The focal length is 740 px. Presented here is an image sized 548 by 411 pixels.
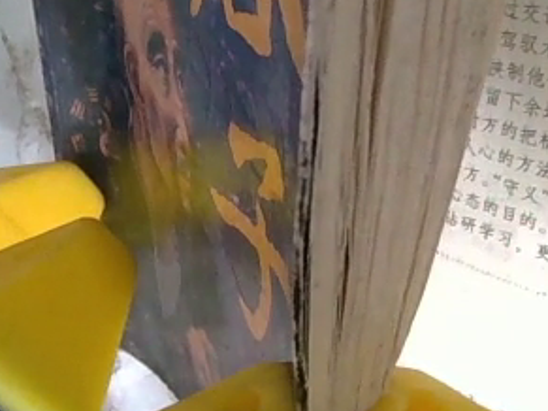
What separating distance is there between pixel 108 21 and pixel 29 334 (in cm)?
6.6

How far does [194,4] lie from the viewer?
124 millimetres

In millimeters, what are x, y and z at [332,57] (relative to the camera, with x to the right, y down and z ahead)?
(5, -13, 62)

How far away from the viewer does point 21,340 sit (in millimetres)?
126

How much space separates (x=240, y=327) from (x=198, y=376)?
0.035m

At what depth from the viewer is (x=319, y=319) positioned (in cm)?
7.3

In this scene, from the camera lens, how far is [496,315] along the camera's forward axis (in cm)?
14.0

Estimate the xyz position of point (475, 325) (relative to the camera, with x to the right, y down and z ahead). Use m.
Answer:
(0.039, 0.023, 0.144)

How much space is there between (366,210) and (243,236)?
6.6 cm

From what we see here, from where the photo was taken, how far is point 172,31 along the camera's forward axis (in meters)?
0.133

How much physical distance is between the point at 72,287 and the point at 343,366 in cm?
7.4

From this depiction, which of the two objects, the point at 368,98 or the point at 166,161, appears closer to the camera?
the point at 368,98

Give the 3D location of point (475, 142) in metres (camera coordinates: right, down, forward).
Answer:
(0.035, -0.011, 0.128)

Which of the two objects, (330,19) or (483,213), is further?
(483,213)

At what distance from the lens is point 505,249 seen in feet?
0.435

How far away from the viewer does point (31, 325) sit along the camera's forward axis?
0.128 m

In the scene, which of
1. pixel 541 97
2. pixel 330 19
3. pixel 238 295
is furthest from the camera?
pixel 238 295

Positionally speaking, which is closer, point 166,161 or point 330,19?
point 330,19

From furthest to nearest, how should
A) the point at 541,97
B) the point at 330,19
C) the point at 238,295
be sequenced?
the point at 238,295 > the point at 541,97 > the point at 330,19

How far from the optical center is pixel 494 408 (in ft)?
0.488

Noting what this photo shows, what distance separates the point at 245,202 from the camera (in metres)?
0.131

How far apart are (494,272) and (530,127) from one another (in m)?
0.030

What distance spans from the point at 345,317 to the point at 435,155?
19 mm
